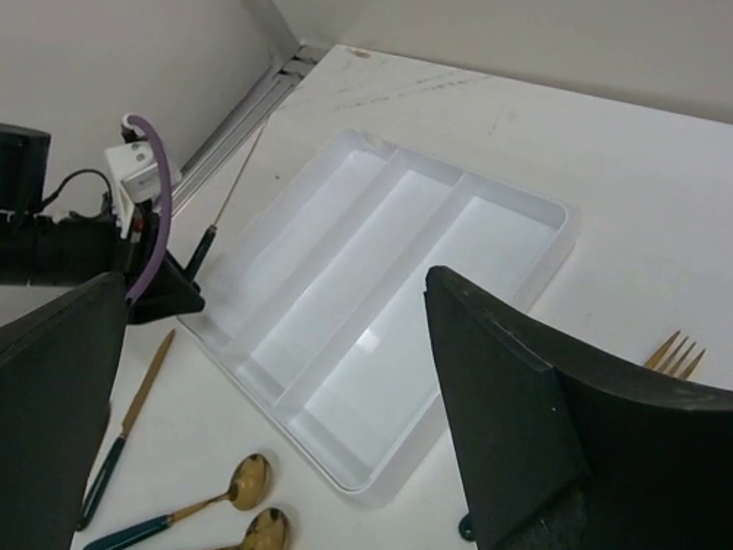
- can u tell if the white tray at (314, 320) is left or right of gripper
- right
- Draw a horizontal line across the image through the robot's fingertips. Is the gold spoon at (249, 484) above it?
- no
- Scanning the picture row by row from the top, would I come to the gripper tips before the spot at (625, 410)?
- yes
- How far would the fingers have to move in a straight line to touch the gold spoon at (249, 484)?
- roughly 353 millimetres
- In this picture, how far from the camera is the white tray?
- roughly 526 millimetres
